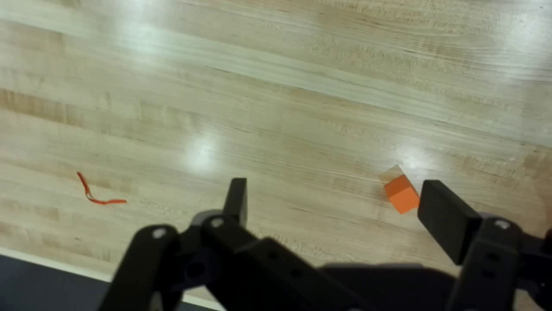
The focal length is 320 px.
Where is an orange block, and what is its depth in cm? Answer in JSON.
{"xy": [403, 197], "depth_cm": 32.9}
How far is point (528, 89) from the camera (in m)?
0.296
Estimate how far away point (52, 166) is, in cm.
40.1
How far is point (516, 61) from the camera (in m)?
0.287
